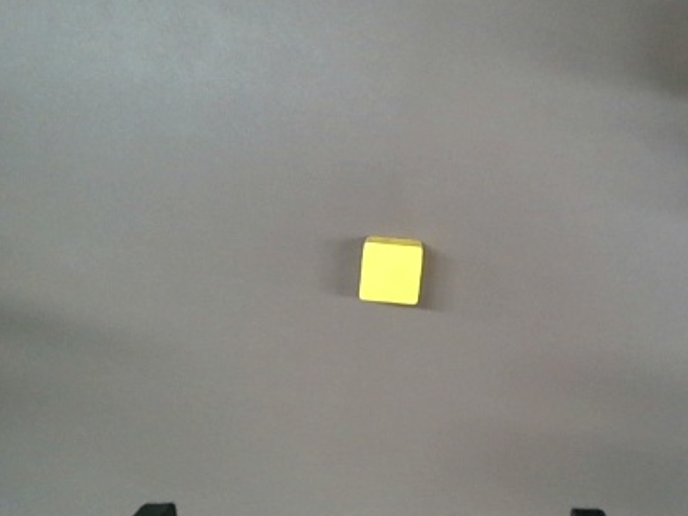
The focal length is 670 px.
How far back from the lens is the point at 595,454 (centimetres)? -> 60.3
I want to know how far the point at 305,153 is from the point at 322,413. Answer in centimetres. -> 24.2
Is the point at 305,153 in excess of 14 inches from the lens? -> yes
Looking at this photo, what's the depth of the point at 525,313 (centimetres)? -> 59.5
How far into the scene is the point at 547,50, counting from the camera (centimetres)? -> 56.1
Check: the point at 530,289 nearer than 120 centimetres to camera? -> yes
